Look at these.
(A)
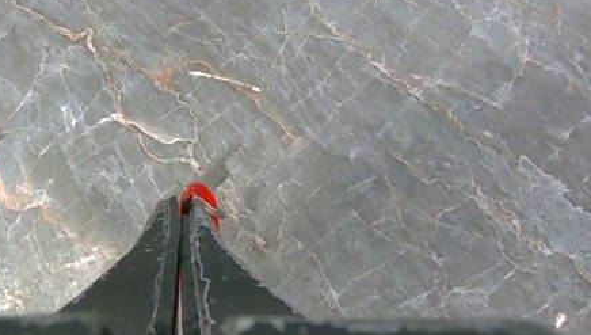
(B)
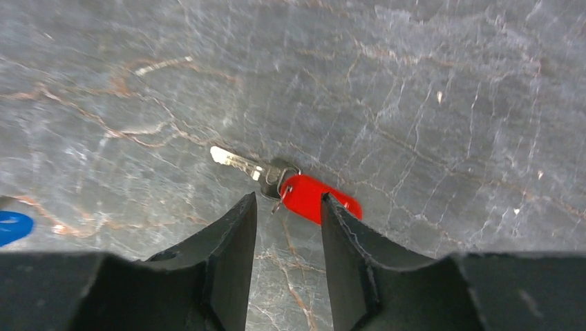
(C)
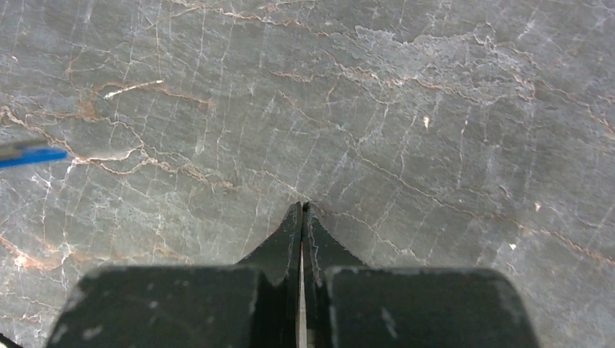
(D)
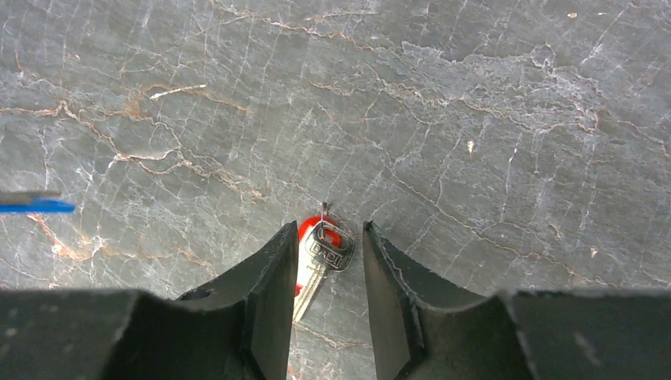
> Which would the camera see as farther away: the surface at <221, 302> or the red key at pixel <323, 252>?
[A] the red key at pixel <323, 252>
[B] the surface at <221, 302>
A
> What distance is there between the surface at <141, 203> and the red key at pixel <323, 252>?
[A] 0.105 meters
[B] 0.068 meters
A
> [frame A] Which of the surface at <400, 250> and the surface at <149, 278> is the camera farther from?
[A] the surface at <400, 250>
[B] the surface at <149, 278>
A
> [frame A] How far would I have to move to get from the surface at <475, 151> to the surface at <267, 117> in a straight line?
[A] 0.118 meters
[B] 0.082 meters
B
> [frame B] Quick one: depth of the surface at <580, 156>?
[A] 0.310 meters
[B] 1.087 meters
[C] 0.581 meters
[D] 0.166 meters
D
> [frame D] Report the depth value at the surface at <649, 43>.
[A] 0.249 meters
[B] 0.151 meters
B
